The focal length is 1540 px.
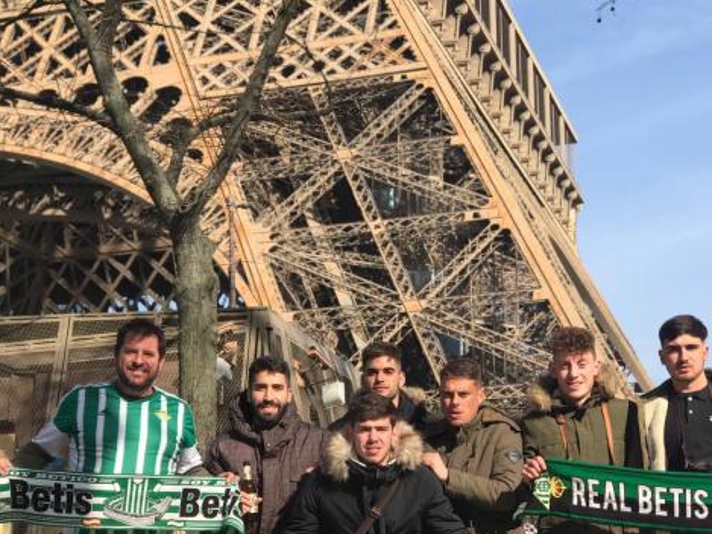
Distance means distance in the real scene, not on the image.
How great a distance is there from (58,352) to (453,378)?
346 inches

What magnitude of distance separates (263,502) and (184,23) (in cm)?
2574

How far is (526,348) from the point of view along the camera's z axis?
26.8 meters

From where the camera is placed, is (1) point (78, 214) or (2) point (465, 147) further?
(1) point (78, 214)

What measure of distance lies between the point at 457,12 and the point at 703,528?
1215 inches

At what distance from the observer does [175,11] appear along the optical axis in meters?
31.0

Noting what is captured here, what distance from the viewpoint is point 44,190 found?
34668 mm

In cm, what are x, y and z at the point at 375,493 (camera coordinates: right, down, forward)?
(8, 96, 652)

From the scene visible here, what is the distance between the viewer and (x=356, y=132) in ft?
97.2

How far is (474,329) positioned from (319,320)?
9.18ft

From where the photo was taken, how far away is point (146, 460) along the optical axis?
21.9ft

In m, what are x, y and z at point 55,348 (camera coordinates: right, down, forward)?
(-2.96, 0.80, 15.15)

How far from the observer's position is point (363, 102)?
28171mm

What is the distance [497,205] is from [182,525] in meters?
20.9

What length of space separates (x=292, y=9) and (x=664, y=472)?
17.0ft

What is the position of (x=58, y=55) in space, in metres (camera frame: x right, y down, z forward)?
(-5.91, -4.20, 30.57)

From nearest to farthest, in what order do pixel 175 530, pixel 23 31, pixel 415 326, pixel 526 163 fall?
pixel 175 530 < pixel 415 326 < pixel 23 31 < pixel 526 163

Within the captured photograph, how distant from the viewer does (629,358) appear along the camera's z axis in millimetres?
42214

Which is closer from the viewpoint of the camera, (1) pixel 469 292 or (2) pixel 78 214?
(1) pixel 469 292

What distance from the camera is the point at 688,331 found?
22.2 feet

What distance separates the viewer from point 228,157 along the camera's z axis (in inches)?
416

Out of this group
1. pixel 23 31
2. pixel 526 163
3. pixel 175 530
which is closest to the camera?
pixel 175 530

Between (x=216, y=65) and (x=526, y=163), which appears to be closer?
(x=216, y=65)
